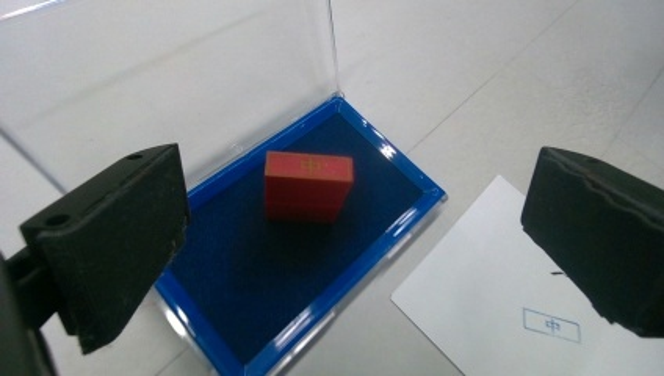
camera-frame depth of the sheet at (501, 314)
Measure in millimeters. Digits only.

169

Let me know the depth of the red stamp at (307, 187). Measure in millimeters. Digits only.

131

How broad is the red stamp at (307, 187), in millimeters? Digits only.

33

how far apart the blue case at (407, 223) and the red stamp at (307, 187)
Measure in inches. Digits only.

2.4

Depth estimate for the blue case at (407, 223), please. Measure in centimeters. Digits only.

16.8

